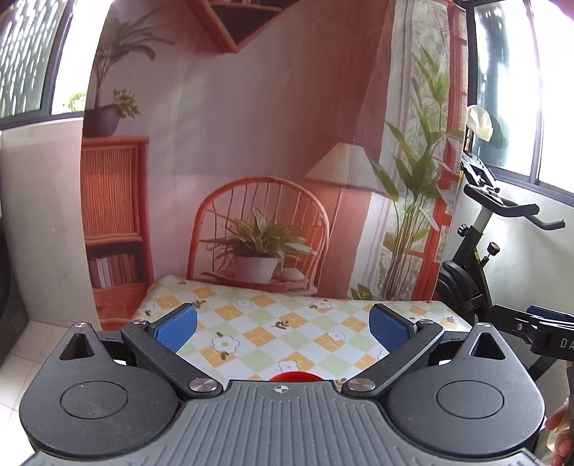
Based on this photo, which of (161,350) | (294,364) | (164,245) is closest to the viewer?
(161,350)

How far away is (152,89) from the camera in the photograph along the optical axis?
0.552 m

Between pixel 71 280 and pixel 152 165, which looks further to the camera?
pixel 71 280

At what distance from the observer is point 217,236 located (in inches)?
30.30

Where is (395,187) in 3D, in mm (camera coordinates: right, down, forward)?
(379, -181, 817)

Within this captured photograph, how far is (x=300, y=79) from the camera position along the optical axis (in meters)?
0.628

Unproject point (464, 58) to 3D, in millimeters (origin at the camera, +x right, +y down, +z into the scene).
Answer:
(727, -729, 683)

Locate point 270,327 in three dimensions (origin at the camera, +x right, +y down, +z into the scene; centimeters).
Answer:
(-2.6, 20.4, 62.0)

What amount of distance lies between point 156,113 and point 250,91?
252 mm

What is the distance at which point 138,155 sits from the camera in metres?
0.612

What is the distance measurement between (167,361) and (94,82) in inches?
30.82

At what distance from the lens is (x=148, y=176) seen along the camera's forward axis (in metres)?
0.645

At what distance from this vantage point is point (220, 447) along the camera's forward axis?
40mm

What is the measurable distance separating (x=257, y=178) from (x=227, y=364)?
1.558 ft

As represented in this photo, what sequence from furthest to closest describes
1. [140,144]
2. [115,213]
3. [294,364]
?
1. [115,213]
2. [140,144]
3. [294,364]

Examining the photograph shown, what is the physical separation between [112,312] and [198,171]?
55.2 cm

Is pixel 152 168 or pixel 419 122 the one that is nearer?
pixel 152 168

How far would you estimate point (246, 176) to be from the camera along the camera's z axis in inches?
27.79

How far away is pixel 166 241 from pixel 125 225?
0.446 feet

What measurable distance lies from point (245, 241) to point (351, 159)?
1.310ft

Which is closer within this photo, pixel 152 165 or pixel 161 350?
pixel 161 350

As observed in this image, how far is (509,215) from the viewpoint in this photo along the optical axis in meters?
0.575

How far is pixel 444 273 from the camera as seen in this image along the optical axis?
1021 millimetres
